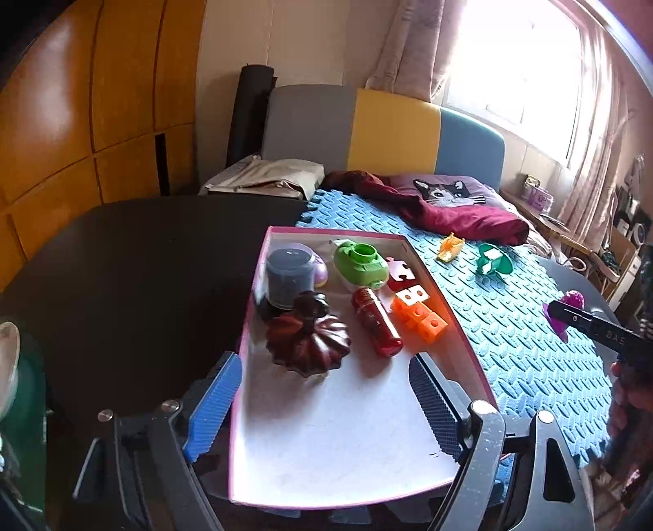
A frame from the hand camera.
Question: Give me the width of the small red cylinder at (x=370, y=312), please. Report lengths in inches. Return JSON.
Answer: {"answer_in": 1.0}

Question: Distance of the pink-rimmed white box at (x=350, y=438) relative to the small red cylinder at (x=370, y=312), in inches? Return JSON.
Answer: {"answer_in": 4.4}

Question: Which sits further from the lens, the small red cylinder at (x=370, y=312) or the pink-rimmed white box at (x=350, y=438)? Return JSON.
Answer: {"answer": "small red cylinder"}

